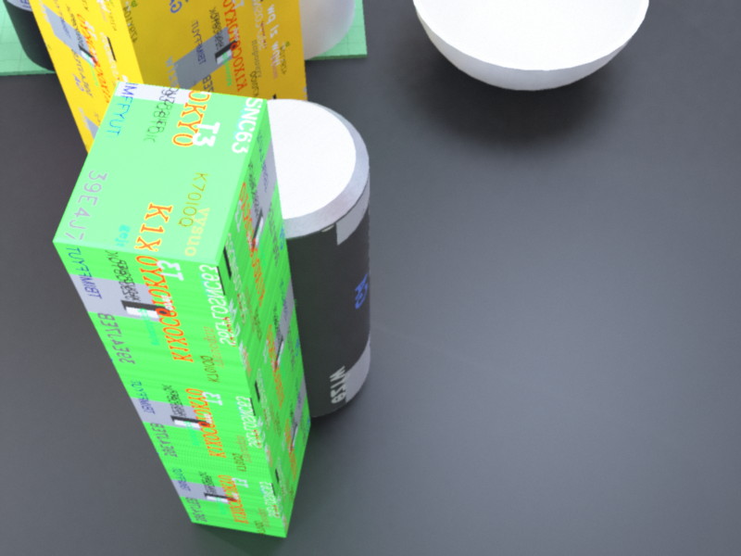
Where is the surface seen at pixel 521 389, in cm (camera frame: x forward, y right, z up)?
(39.6, 6.1, -4.5)

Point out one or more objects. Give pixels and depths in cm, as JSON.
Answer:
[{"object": "box", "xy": [195, 295], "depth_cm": 21.6}]

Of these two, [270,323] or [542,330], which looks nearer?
[270,323]

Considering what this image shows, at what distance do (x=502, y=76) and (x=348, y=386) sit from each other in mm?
163

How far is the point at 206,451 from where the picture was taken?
300 mm

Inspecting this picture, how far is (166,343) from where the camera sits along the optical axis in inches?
9.44

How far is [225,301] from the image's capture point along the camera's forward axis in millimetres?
217

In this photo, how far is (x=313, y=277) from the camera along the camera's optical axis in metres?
0.300

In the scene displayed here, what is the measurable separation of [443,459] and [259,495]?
8.5 cm

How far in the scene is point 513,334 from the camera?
0.410 m

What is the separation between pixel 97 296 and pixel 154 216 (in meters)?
0.028

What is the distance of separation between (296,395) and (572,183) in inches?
7.22

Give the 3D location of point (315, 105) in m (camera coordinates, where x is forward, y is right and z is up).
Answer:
(0.301, -0.017, 0.053)

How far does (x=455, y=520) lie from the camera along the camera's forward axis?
1.207 ft

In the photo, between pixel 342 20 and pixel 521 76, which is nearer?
pixel 521 76

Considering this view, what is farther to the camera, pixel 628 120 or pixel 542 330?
pixel 628 120

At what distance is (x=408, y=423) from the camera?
38.9 centimetres

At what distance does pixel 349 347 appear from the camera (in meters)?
0.352
